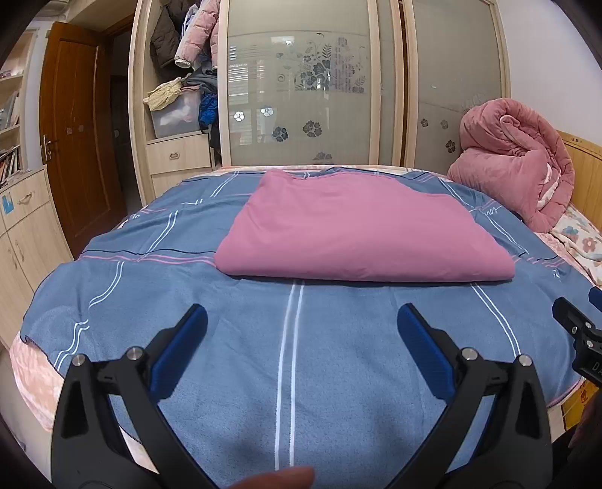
The distance from the camera to point <222, 327> comes out to 25.0cm.
Point <273, 231> lies at roughly 37.0cm from the camera.
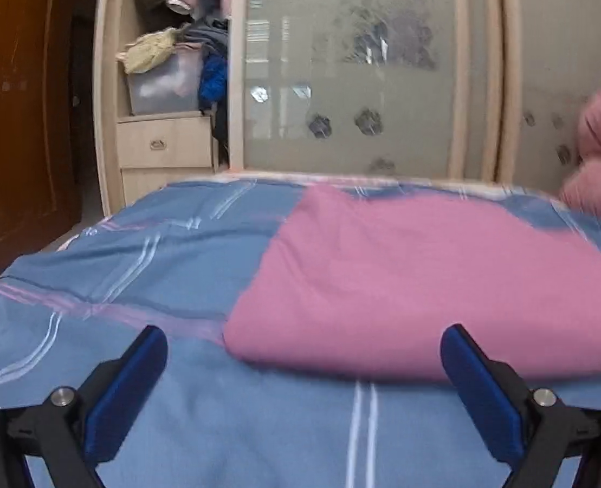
The distance from the camera to point <272, 468> comes out to 18.5cm.
Point <319, 291> lies at roughly 31.8cm from the camera.
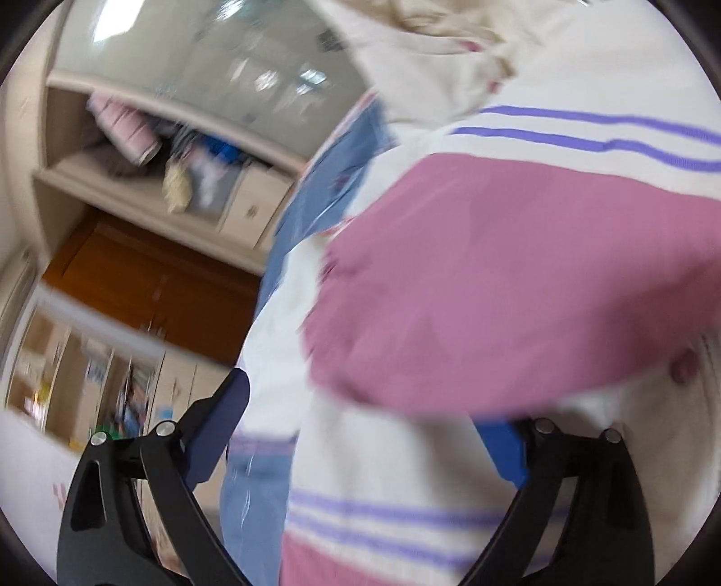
The distance from the camera to point <278, 152> comes out to 83.6cm.
Point <450, 177> lies at roughly 12.7cm from the camera.
